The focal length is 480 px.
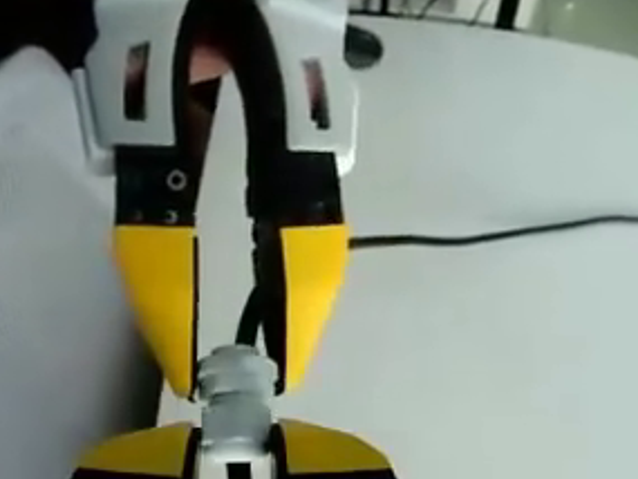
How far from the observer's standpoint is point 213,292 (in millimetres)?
321

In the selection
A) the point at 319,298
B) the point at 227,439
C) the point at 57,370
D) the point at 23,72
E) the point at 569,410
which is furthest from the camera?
the point at 569,410

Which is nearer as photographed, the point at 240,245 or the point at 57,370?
the point at 57,370

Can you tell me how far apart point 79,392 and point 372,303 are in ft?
0.671

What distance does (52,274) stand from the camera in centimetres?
26.6

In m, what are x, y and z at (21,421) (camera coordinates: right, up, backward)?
(-0.169, -0.114, -0.226)

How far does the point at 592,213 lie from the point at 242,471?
393 millimetres

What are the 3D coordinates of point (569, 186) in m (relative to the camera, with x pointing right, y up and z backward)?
(0.241, 0.043, -0.404)

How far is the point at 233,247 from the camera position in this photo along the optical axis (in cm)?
34.3

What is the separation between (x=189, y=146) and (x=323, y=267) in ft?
0.165

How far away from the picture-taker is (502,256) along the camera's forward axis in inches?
14.04

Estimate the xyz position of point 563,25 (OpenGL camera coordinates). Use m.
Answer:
(1.373, 1.074, -2.127)

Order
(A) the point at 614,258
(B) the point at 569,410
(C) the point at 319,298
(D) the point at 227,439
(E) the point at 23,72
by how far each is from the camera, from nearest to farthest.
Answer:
(D) the point at 227,439, (C) the point at 319,298, (E) the point at 23,72, (B) the point at 569,410, (A) the point at 614,258

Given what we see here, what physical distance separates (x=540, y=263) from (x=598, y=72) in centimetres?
34.6

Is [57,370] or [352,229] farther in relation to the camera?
[352,229]

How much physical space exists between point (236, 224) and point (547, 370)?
25.7 cm

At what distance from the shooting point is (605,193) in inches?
15.92

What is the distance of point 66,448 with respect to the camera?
24.8cm

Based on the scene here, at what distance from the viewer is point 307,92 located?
14.0cm

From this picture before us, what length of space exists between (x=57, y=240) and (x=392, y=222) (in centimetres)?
24.4

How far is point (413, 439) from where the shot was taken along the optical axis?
276mm

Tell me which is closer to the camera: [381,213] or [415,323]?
[415,323]

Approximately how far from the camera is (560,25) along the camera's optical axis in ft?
6.935
